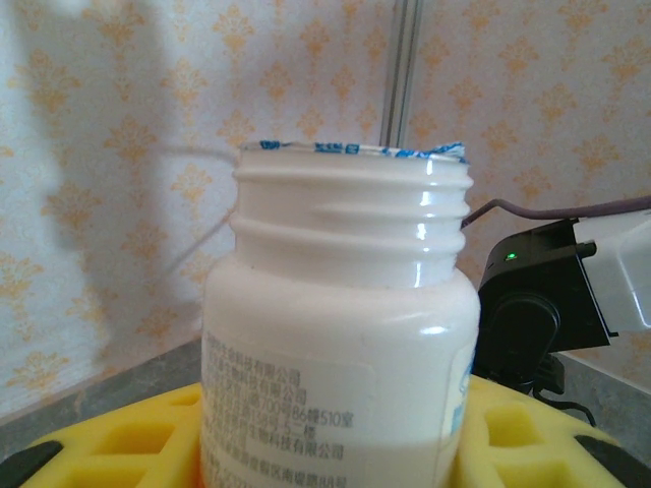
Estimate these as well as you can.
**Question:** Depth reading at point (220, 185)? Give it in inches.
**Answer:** 21.9 inches.

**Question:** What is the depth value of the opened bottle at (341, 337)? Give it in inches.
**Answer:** 1.9 inches.

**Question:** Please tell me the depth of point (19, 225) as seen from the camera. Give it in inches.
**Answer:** 15.7 inches.

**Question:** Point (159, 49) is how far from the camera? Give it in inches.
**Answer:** 17.3 inches.

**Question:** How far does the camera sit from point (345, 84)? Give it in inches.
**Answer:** 26.3 inches.

